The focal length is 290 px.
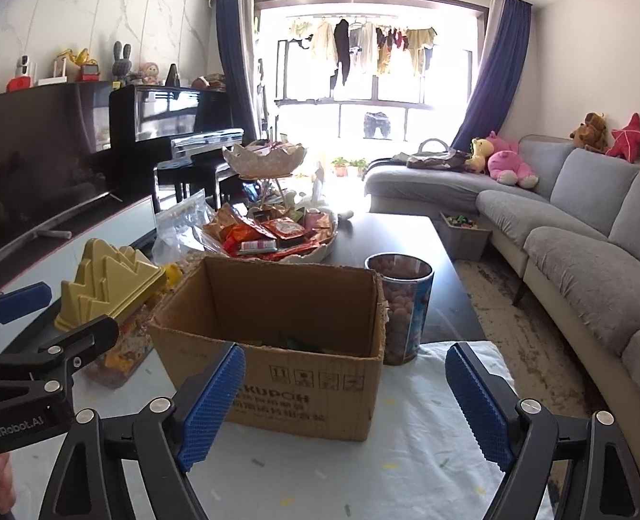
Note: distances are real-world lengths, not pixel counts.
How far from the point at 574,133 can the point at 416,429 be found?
219.4 centimetres

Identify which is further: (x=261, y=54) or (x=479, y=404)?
(x=261, y=54)

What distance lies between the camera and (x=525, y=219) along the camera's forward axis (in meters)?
1.099

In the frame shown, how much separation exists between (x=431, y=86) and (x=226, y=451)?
13.105ft

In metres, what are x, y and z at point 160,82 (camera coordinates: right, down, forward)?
(-1.252, -1.343, 1.717)

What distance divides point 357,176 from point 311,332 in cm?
358.4

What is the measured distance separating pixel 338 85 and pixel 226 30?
1.566 m

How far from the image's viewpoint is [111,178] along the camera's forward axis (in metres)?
1.544

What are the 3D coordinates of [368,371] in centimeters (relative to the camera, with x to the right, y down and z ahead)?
(3.8, 9.0, 22.4)

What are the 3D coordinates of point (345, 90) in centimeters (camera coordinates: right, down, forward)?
(31.1, -234.5, 358.8)

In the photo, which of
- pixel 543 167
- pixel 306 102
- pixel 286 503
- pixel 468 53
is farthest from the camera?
pixel 306 102

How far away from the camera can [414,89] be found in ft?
10.894

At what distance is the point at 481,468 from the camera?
0.759 ft

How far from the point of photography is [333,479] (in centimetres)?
24.6

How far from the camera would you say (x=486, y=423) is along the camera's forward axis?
0.070 meters

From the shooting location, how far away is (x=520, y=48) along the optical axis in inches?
67.85

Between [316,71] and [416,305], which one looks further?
[316,71]

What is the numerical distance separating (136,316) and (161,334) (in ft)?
0.609

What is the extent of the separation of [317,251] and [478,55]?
294.7 centimetres

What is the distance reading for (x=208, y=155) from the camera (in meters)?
2.017

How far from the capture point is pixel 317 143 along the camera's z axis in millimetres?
3960

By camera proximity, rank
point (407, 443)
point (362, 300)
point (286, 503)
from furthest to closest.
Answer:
point (362, 300) → point (407, 443) → point (286, 503)

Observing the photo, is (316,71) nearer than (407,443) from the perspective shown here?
No
